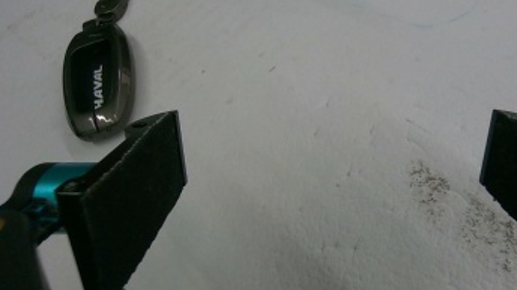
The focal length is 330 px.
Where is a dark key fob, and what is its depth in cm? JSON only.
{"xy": [96, 63], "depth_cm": 19.4}
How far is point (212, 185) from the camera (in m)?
0.161
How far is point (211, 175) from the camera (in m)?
0.164
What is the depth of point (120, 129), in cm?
18.6
